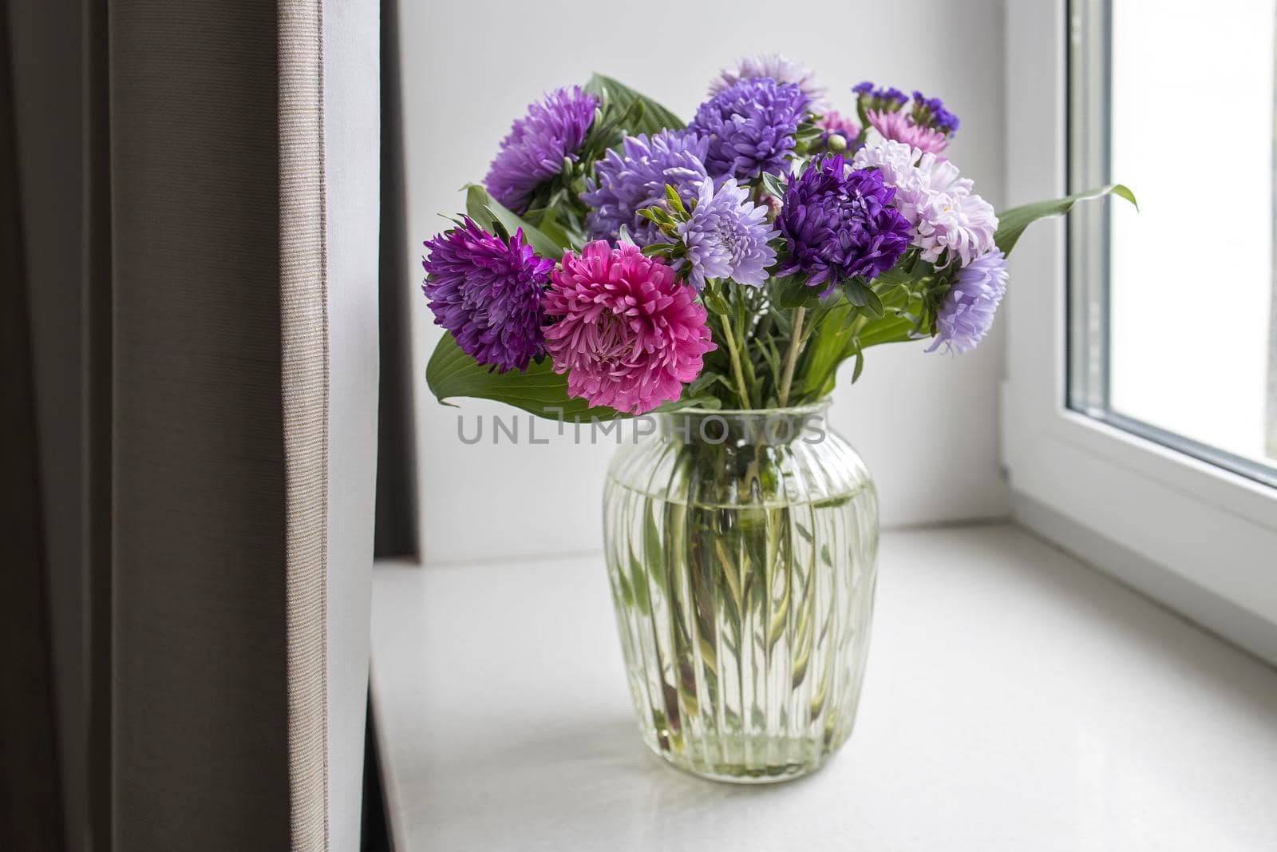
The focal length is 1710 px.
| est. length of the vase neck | 9.1 centimeters |
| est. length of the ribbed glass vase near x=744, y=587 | 20.2 centimeters |
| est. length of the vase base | 9.6 centimeters |
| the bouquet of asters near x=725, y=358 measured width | 38.8 centimeters |
